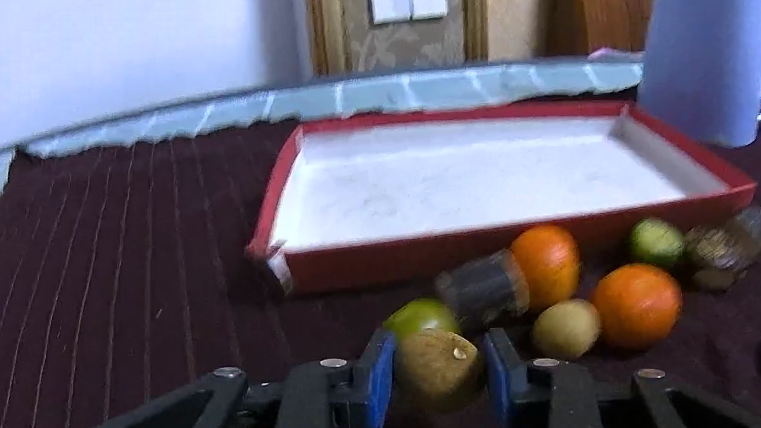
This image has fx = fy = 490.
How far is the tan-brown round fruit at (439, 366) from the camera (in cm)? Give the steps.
Actual size ≈ 2.5 cm
Endpoints: (439, 328), (439, 413)
Size in the image = 413 - 328 = 85 px
Distance = focal length · actual size / size in the image = 490 · 2.5 / 85 = 14.4 cm
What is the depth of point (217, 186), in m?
0.382
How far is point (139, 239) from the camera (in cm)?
31.6
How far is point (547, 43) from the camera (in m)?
1.206
